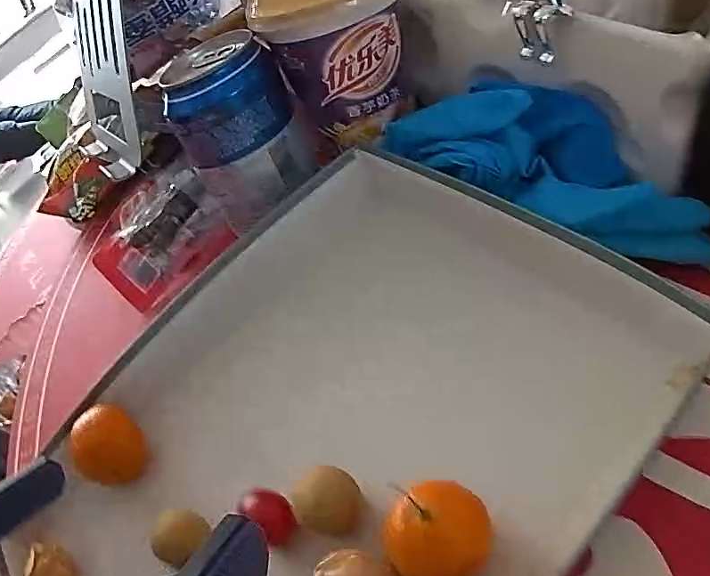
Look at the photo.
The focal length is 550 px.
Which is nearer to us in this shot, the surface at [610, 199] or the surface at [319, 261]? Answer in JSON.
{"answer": "surface at [610, 199]"}
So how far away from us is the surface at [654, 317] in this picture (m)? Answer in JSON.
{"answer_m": 0.190}
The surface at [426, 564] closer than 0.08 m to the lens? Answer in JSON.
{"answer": false}
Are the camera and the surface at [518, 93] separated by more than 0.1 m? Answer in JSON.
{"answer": true}
